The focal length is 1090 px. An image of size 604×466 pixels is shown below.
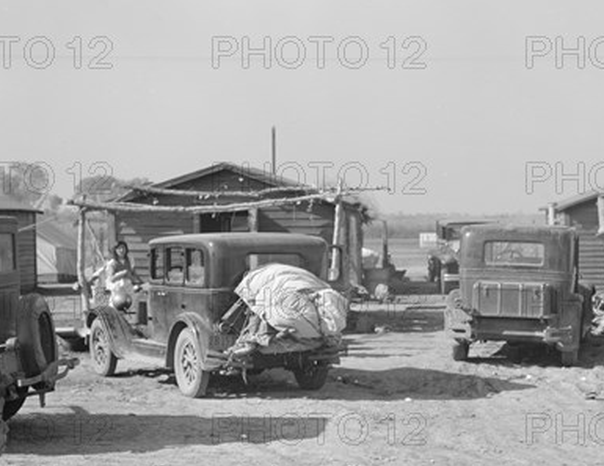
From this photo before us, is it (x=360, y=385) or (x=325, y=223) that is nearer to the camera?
(x=360, y=385)

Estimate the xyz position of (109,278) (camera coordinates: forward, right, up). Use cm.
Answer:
(1626, -285, -68)

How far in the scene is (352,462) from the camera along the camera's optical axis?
32.0ft

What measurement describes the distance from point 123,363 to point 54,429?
5244 millimetres

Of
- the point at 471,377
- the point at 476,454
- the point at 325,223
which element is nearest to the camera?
the point at 476,454

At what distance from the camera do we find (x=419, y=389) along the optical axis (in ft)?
46.4

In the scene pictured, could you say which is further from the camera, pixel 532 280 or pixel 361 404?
pixel 532 280

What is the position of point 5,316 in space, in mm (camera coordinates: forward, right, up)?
(10450, -2807, -792)

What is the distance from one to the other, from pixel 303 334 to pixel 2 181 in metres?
43.2

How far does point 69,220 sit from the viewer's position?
50.6 meters

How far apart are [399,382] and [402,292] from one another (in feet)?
62.2

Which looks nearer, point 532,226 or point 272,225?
point 532,226

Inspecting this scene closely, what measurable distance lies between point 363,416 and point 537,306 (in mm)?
4482

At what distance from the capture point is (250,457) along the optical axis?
9.88m

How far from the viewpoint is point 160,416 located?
470 inches

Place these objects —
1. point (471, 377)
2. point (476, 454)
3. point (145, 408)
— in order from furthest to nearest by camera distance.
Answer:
point (471, 377) > point (145, 408) > point (476, 454)

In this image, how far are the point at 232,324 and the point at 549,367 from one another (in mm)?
5282

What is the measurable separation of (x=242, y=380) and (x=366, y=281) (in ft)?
57.6

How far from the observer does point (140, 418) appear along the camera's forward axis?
11.9m

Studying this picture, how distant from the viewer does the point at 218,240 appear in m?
13.2

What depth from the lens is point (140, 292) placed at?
15.3 meters

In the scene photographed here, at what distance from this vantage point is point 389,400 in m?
13.2

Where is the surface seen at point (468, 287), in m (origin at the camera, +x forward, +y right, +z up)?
(16.10, 2.48, -0.82)
